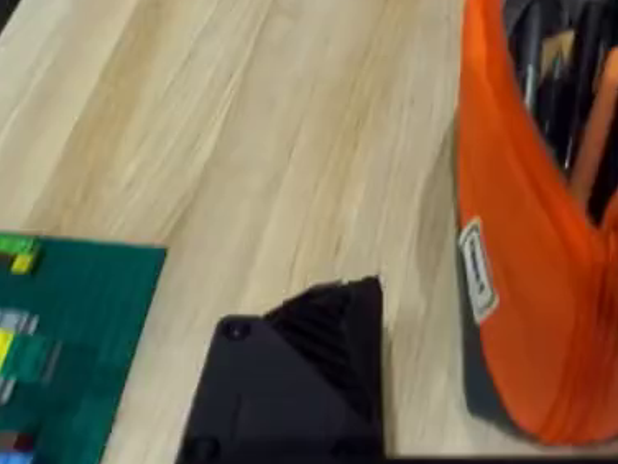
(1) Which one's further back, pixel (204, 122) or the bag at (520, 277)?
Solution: Pixel (204, 122).
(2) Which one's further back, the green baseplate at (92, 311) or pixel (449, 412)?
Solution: The green baseplate at (92, 311).
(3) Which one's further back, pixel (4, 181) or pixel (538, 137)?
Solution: Pixel (4, 181).
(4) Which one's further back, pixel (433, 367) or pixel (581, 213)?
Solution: Pixel (433, 367).
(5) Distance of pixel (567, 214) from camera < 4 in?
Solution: Nope.
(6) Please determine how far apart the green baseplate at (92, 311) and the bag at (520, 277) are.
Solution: About 8.4 in.
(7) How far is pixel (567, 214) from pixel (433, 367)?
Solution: About 4.4 in.
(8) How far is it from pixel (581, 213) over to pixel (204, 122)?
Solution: About 9.3 in.
